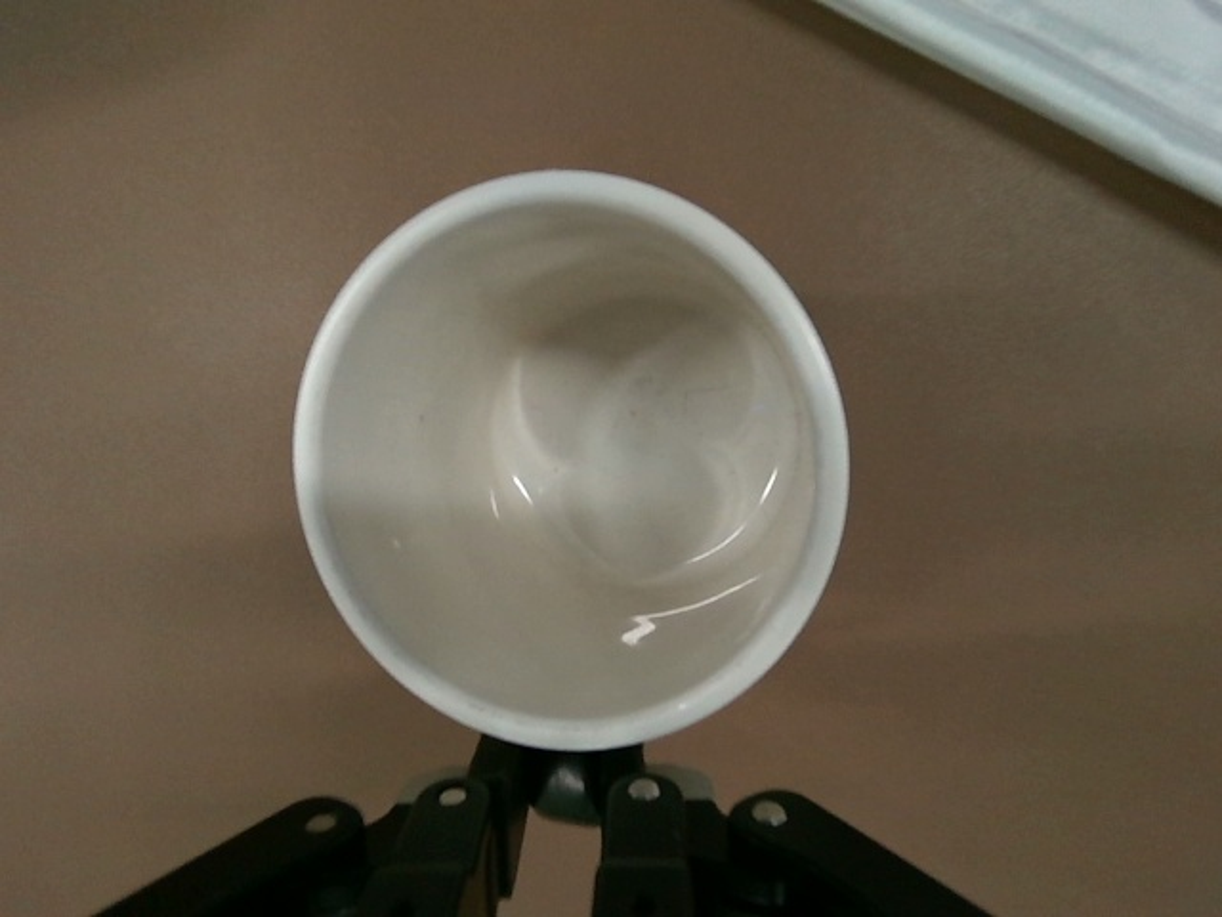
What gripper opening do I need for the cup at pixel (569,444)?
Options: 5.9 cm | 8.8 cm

8.8 cm

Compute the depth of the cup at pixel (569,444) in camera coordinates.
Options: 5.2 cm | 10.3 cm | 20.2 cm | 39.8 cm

20.2 cm

